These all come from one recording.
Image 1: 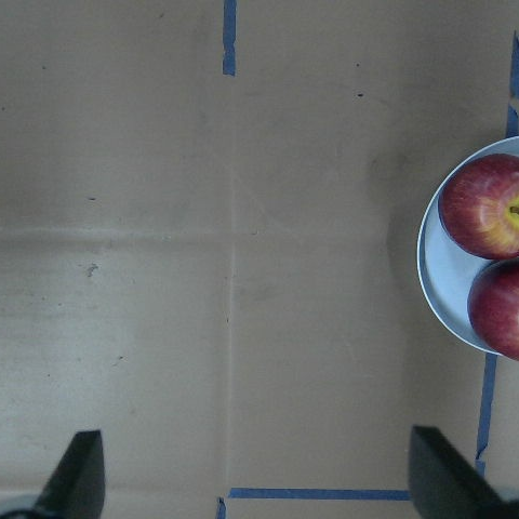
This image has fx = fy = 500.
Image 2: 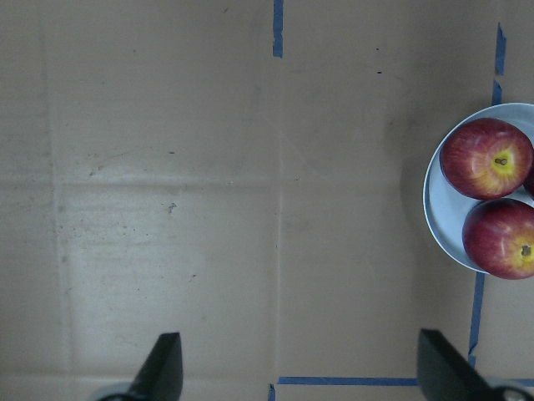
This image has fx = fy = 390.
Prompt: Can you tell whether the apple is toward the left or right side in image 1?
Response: right

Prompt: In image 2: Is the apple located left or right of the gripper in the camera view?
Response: right

